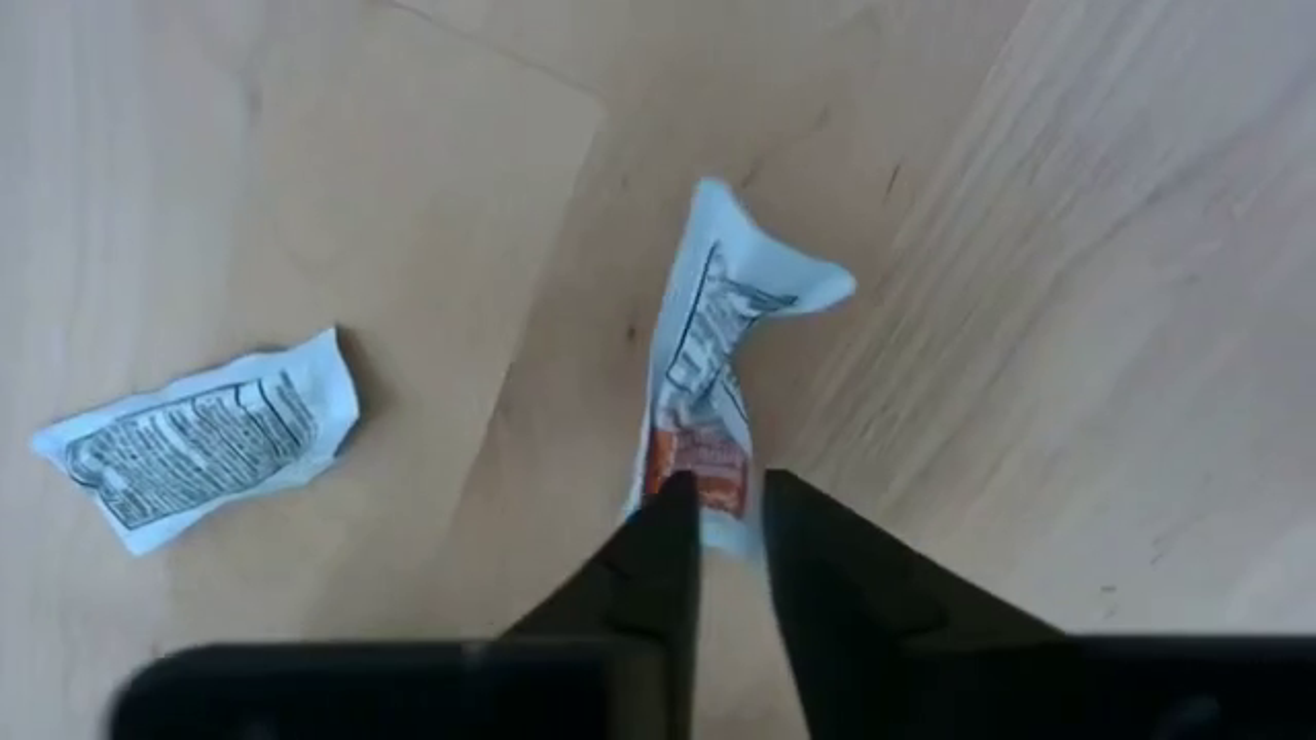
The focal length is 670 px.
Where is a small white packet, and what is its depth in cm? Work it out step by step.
Position in the image: (216, 440)
Opposite edges: (180, 378), (224, 503)
Size in pixels = √((224 − 180)² + (503 − 378)²) = 133 px
True size ≈ 2.4 cm
Depth = focal length × true size ÷ size in pixels = 670 × 2.4 ÷ 133 = 12.1 cm
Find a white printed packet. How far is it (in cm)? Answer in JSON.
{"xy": [743, 278], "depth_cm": 10.0}
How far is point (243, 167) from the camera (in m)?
0.098
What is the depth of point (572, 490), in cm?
12.0
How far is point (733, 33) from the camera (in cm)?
8.9
